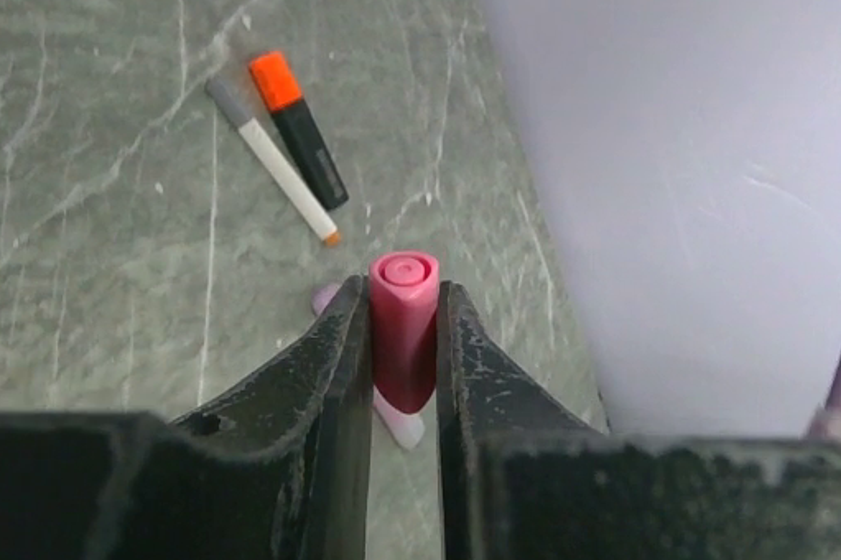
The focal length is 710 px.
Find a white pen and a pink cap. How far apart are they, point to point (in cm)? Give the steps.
White pen: at (246, 126), depth: about 42.1 cm
Pink cap: at (400, 270), depth: about 12.7 cm
Gap across the image: about 12.5 cm
Depth gap = 42.1 - 12.7 = 29.4 cm
Total distance = sqrt(gap across the image^2 + depth gap^2) = sqrt(12.5^2 + 29.4^2) = 31.9 cm
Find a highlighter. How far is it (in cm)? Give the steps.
Position in the image: (270, 70)
Edge pixels: (262, 54), (336, 207)
Size in the image = sqrt((336 - 262)^2 + (207 - 54)^2) = 170 px
Physical size: about 10.6 cm
Distance from the camera = focal length * physical size / size in the image = 710 * 10.6 / 170 = 44.3 cm
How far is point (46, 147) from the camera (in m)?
0.325
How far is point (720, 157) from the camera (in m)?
0.690
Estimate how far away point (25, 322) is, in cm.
29.7
